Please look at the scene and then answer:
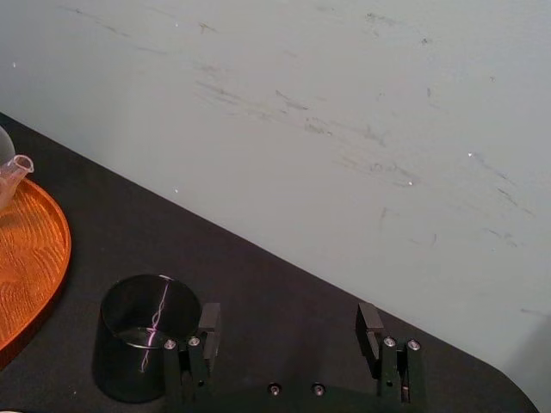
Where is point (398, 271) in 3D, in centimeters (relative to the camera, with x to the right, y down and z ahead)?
(14.5, 7.2, 40.6)

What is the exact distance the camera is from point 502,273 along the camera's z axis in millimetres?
369

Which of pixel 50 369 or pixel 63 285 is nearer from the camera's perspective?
pixel 50 369

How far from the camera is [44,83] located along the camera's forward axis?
471mm

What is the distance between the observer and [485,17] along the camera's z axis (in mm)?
298

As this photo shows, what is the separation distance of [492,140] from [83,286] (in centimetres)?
40.4

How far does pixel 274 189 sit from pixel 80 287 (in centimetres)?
23.0

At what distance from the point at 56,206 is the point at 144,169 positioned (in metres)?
0.145

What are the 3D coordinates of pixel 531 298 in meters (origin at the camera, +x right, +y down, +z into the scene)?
(0.280, 0.096, 0.370)

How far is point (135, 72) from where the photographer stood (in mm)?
423

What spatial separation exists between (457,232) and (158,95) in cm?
38.9

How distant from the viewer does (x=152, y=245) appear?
1.215 feet

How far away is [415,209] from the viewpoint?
37.5 centimetres

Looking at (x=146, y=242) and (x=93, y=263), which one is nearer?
(x=93, y=263)

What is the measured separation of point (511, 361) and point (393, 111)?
0.331 meters

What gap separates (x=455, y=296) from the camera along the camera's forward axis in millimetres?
395

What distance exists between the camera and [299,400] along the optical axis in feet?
0.393

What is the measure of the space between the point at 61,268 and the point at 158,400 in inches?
5.46

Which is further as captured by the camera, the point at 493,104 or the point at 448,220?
the point at 448,220

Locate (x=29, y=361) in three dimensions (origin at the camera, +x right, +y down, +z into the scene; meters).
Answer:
(-0.166, 0.101, 0.226)

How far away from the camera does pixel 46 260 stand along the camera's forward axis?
0.296 meters

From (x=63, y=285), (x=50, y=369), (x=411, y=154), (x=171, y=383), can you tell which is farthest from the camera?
(x=411, y=154)

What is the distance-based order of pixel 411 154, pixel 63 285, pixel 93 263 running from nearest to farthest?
pixel 63 285 → pixel 93 263 → pixel 411 154
